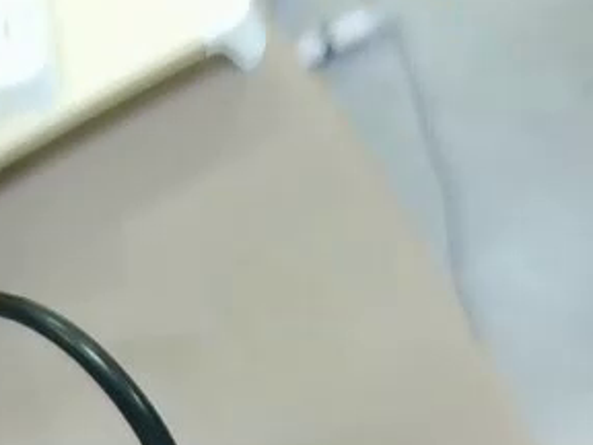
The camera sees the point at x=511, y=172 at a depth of 144 centimeters.
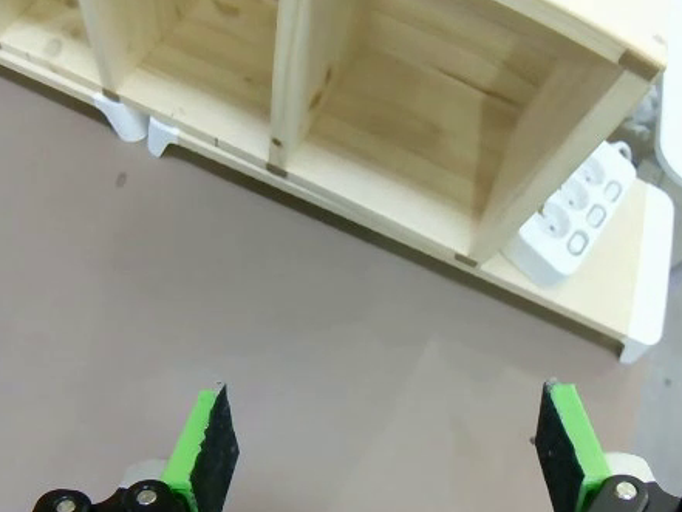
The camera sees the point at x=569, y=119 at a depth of 33 centimeters.
